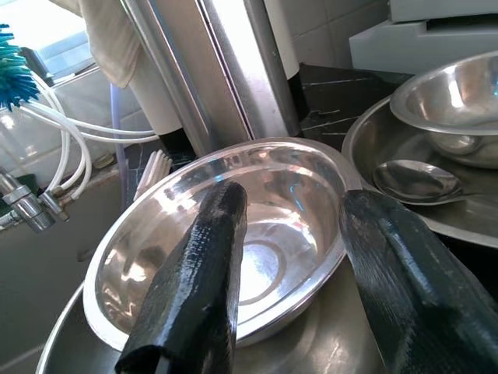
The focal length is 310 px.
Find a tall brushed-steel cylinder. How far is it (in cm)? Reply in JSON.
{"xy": [213, 51], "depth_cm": 25.1}
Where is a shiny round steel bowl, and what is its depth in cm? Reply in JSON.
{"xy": [294, 179], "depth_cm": 19.1}
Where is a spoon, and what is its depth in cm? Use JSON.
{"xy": [414, 182], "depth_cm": 18.9}
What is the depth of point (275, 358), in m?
0.140
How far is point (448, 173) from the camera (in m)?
0.184
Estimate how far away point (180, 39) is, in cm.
24.4
